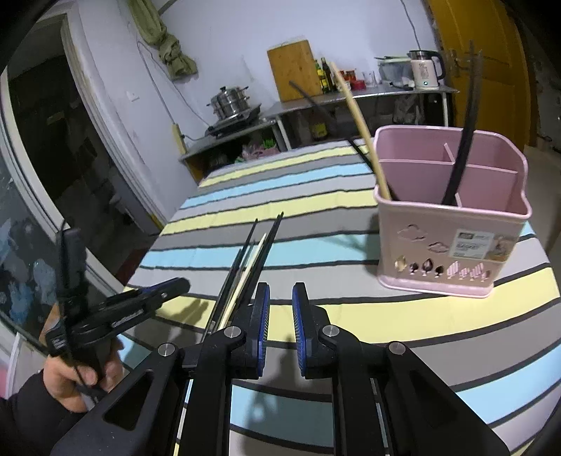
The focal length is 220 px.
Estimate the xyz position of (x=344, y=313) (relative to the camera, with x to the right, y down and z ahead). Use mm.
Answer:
(68, 81, 207)

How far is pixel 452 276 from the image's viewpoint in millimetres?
158

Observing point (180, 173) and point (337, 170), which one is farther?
point (180, 173)

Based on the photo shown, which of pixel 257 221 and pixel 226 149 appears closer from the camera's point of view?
pixel 257 221

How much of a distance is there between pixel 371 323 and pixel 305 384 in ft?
0.29

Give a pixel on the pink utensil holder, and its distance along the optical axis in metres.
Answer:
(452,218), 0.120 metres

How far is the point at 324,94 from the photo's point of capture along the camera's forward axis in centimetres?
118.8

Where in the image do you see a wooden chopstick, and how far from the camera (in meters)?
(361, 126), 0.143 meters

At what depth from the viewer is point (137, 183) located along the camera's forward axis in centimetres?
114.9

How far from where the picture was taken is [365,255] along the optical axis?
24.9 cm

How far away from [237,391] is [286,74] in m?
1.65

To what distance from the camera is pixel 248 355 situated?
0.228 ft

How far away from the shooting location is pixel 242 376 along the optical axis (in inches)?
2.63

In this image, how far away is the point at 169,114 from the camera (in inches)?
48.04

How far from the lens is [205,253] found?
0.37 metres

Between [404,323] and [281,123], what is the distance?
119.9cm

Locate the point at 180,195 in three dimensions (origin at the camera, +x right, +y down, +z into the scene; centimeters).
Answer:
(-68.3, -27.9, 138.3)

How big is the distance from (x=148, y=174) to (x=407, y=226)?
140.4cm

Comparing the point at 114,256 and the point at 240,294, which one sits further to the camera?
the point at 114,256
